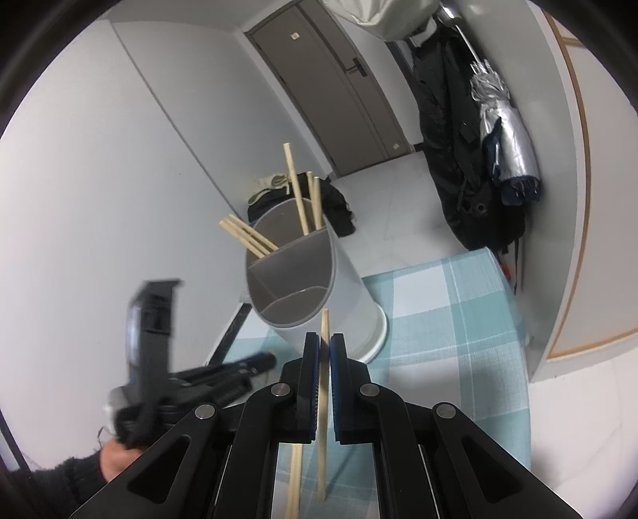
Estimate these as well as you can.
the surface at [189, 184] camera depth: 1.11 m
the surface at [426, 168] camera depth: 1.66 m
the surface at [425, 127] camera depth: 0.33 m
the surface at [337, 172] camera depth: 2.53 m
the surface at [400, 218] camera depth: 1.32 m
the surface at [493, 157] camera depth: 0.26 m
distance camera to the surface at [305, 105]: 2.05 m
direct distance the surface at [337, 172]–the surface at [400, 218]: 1.48 m
